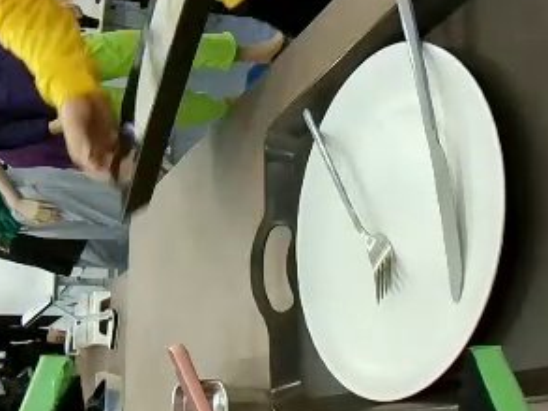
Assess if the spot at (x=259, y=202) is at a larger distance from the camera than the spot at (x=378, y=279). Write 1 for yes and 0 for no. Answer: 1
distance from camera to the spot at (x=212, y=387), in centimetres? Answer: 70.4 centimeters
For this image, determine the depth of the spot at (x=156, y=374). (in centimetres) Answer: 106.0 centimeters
Could you estimate how far the spot at (x=169, y=193) is from the camera, in centimetres? Answer: 109.3 centimeters
Range to the spot at (x=410, y=303), in centimetres? Answer: 45.5 centimeters
